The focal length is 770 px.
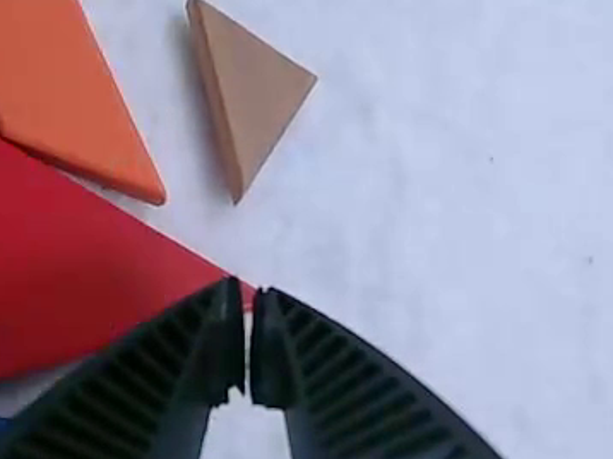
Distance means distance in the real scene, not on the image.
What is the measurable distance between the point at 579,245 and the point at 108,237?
104 millimetres

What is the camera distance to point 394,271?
16.4cm

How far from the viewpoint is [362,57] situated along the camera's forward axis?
174 mm

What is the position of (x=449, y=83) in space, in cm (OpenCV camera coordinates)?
(3.3, -3.4, 17.8)

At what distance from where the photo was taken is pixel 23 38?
0.499 feet

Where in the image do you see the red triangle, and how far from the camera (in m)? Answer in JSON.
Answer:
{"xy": [17, 254], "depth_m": 0.140}

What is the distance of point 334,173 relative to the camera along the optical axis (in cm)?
16.5

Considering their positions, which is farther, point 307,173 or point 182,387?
point 307,173

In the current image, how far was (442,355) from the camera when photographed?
16.2cm

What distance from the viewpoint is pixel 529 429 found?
0.16m

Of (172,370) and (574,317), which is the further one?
(574,317)

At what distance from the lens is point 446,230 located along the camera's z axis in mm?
169

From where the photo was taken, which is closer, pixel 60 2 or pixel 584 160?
pixel 60 2

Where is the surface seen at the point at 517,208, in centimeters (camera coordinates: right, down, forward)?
(4.8, -0.5, 17.5)

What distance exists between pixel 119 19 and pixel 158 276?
2.21 inches

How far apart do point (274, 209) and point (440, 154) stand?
4.1cm

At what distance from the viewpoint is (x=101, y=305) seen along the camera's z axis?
0.468 feet

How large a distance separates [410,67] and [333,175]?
0.110ft
